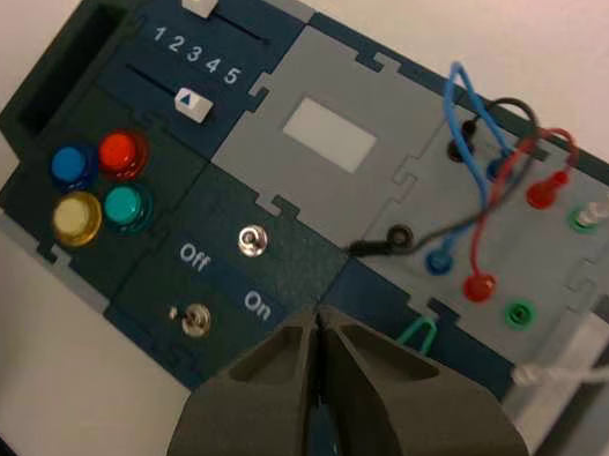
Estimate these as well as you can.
[request] Which is farther out, point <29, 229> or point <459, 46>?
[reply] point <459, 46>
[request] Point <467, 39> closer than 10 cm to the lens?
[reply] nope
[request] Is there a white rectangle in this image?
[reply] yep
